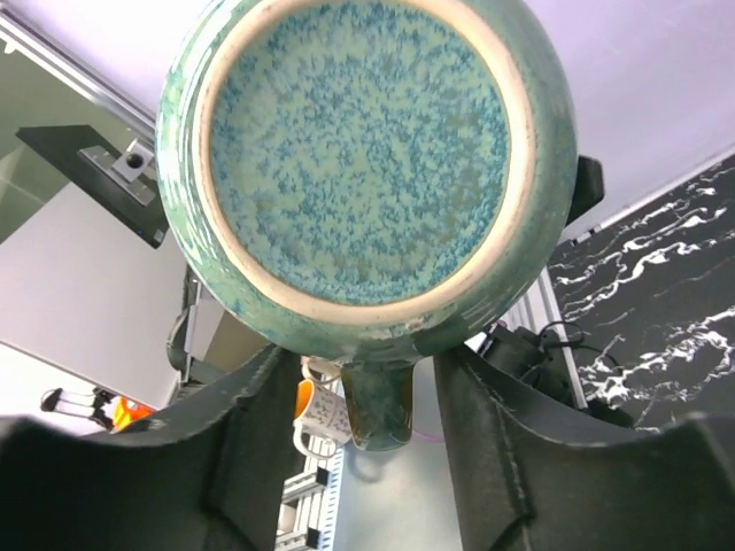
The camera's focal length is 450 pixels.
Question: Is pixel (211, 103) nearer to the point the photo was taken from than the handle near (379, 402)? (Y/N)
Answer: Y

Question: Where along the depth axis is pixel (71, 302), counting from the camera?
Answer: 149.0 cm

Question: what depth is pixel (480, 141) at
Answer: 10.0 cm

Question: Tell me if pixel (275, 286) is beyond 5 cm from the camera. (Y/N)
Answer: Y

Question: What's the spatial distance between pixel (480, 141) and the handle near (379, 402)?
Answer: 8.1 cm

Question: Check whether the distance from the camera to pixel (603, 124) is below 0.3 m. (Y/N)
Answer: N

